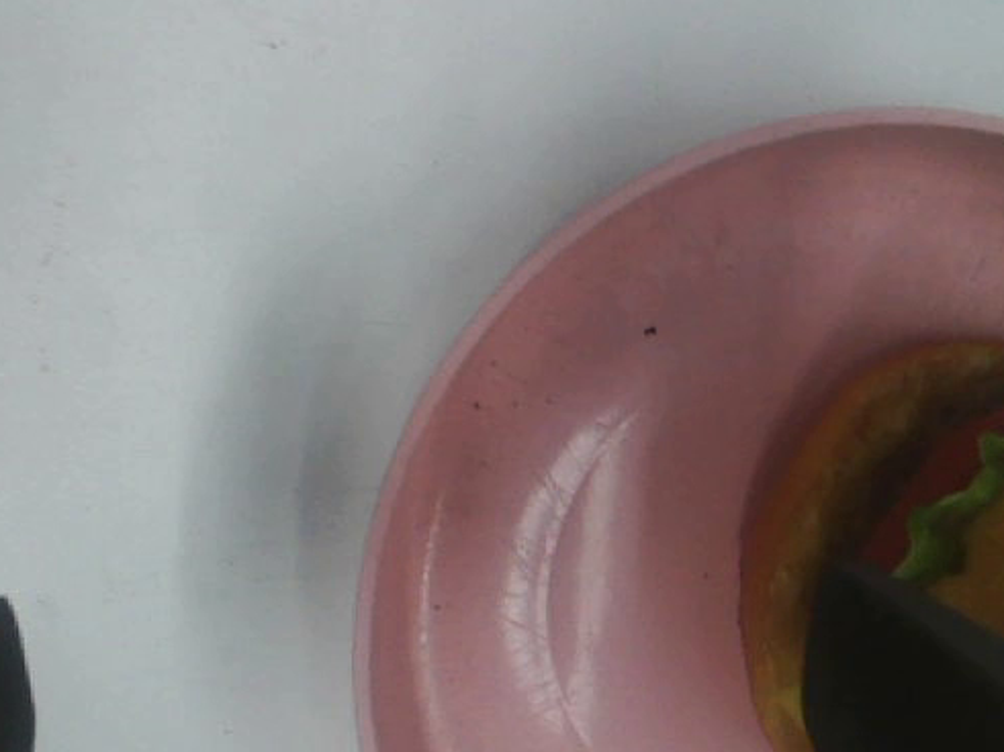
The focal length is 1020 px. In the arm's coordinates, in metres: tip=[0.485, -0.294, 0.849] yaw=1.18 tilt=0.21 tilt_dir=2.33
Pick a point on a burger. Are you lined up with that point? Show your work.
Burger: pixel (888, 489)
Where the gripper would land: (346, 454)
Offset right in the image: about 0.102 m
Offset up in the image: about 0.000 m
Image right, in the arm's axes = (cos(yaw), sin(yaw)) = (cos(1.18), sin(1.18)) = (0.381, 0.925)
Image up, in the arm's axes = (-sin(yaw), cos(yaw)) = (-0.925, 0.381)
Move = offset right * image right + offset up * image up = 0.102 * (0.381, 0.925) + 0.000 * (-0.925, 0.381) = (0.039, 0.094) m
New position = tip + move = (0.485, -0.294) + (0.039, 0.094) = (0.524, -0.200) m
Distance to move = sqrt(0.039^2 + 0.094^2) = 0.102 m
Lined up (within 0.02 m)? 0.102 >= 0.02, so no
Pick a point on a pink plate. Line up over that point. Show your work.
Pink plate: pixel (561, 550)
Where the gripper would land: (346, 454)
Offset right in the image: about 0.045 m
Offset up in the image: about -0.020 m
Image right, in the arm's axes = (cos(yaw), sin(yaw)) = (cos(1.18), sin(1.18)) = (0.381, 0.925)
Image up, in the arm's axes = (-sin(yaw), cos(yaw)) = (-0.925, 0.381)
Move = offset right * image right + offset up * image up = 0.045 * (0.381, 0.925) + (-0.020) * (-0.925, 0.381) = (0.036, 0.034) m
New position = tip + move = (0.485, -0.294) + (0.036, 0.034) = (0.521, -0.260) m
Distance to move = sqrt(0.036^2 + 0.034^2) = 0.050 m
Lined up before moving (within 0.02 m)? 0.050 >= 0.02, so no
